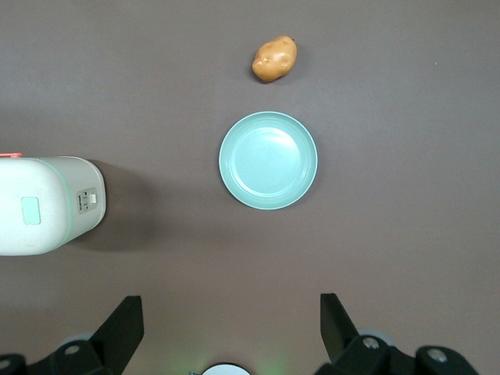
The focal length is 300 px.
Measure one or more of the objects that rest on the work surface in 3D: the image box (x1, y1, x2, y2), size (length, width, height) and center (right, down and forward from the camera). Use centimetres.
light blue plate: [219, 112, 317, 209], [19.3, 19.2, 1.9], [3.6, -5.4, 62.0] cm

